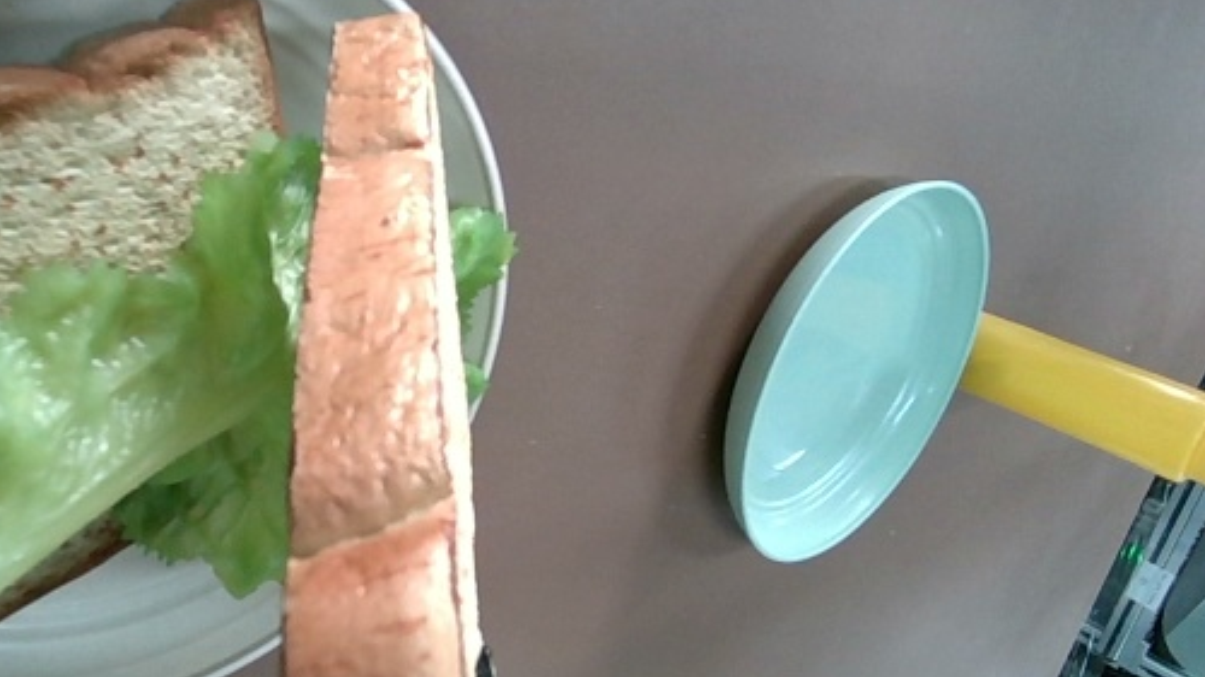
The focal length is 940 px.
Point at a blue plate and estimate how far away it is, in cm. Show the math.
Pixel: (863, 340)
Edge pixels: (753, 540), (955, 186)
Apparent size = √((955 − 753)² + (540 − 186)²) = 408 px
Physical size ≈ 19.0 cm
Distance = focal length × physical size / apparent size = 940 × 19.0 / 408 = 43.8 cm
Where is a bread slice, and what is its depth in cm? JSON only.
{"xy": [381, 625], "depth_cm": 10.2}
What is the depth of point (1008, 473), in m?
0.74
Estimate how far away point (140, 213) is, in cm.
18.9
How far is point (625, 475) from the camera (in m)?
0.39
